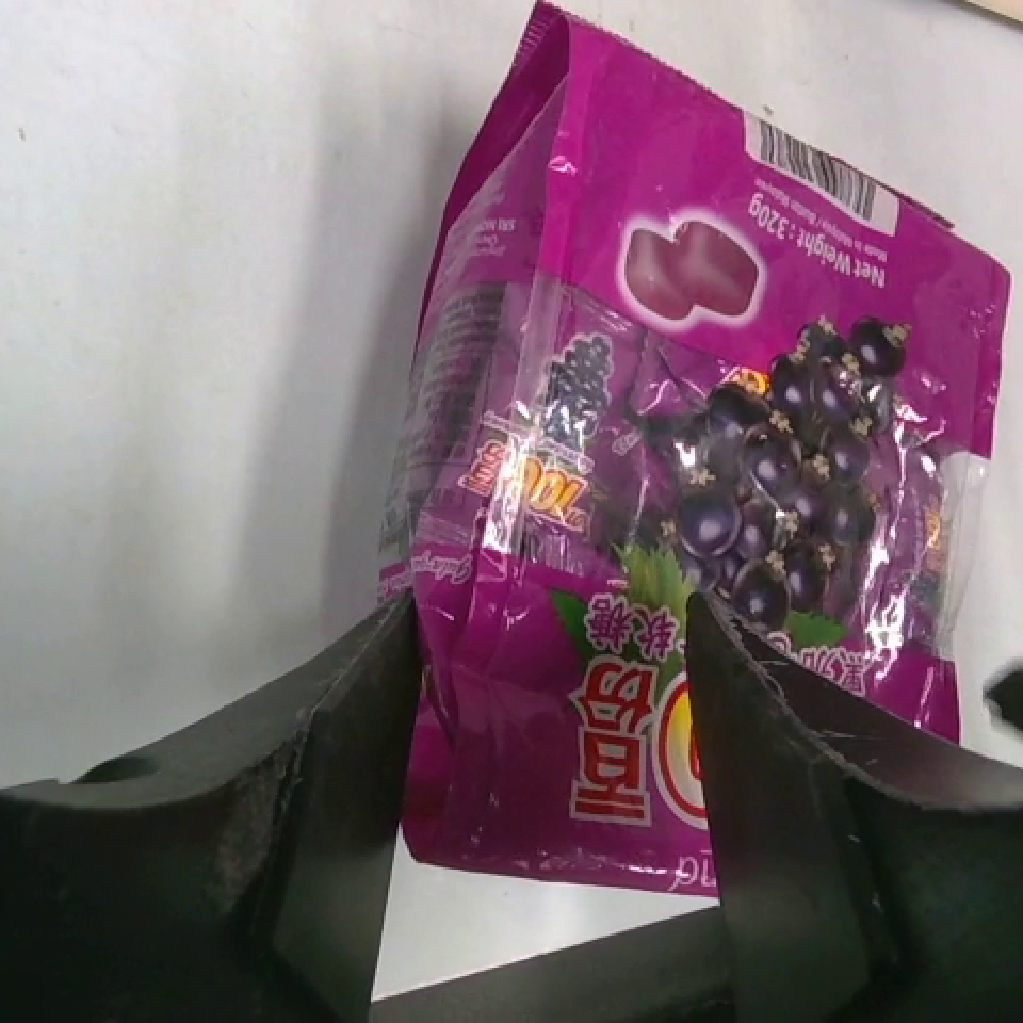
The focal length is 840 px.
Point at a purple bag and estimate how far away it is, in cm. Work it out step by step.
Location: (708, 367)
Endpoints: (641, 886), (730, 105)
Span in pixels = √((730 − 641)² + (886 − 105)²) = 786 px
Actual span ≈ 15.4 cm
Distance = focal length × actual span / span in pixels = 840 × 15.4 / 786 = 16.5 cm
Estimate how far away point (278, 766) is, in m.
0.078
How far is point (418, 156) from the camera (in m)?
0.206
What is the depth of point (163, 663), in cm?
15.5
